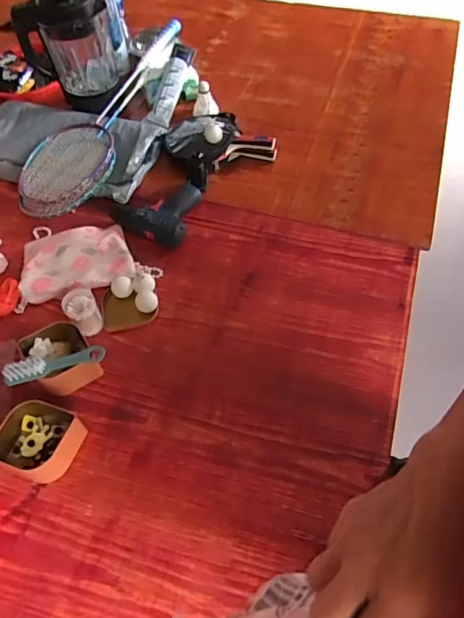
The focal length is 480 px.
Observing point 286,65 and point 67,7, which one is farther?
point 286,65

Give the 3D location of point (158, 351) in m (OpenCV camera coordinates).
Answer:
(-0.125, 0.072, 0.823)

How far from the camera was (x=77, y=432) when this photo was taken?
0.73 meters

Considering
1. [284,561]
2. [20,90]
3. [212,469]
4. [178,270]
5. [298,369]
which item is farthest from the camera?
[20,90]

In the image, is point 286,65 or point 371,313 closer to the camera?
point 371,313

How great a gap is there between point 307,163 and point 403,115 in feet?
1.06

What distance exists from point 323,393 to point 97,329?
406 millimetres

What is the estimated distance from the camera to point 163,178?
1.03 meters

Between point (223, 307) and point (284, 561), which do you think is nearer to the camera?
point (284, 561)

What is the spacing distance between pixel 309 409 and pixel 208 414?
0.525 feet

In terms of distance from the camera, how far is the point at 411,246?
935mm

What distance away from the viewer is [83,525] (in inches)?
26.49

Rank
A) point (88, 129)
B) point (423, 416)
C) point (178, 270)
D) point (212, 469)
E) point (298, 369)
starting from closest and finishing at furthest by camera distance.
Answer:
point (212, 469), point (298, 369), point (178, 270), point (88, 129), point (423, 416)

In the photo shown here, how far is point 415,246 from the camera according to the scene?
936 millimetres

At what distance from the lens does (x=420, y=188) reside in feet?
3.32

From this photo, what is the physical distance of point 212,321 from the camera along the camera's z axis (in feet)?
2.79

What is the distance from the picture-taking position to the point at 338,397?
0.77 meters

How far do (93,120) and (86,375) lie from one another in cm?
61.8

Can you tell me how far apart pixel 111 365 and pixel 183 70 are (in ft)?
2.48

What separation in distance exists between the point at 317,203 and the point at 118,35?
705 mm

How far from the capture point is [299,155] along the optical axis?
107.4 centimetres

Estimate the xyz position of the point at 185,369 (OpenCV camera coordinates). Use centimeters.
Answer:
(-7.8, 10.1, 79.9)

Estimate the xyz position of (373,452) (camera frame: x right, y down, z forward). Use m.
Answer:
(0.212, 0.214, 0.720)
